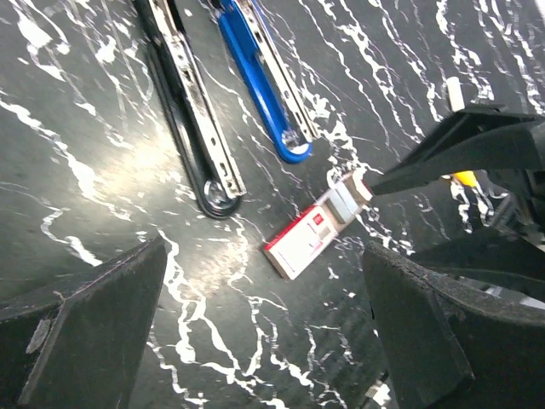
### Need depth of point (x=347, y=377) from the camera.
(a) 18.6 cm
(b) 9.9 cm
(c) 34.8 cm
c

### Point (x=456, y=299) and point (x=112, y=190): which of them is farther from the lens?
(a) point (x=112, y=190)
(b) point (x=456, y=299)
a

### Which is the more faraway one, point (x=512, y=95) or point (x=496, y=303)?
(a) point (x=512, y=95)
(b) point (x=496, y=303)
a

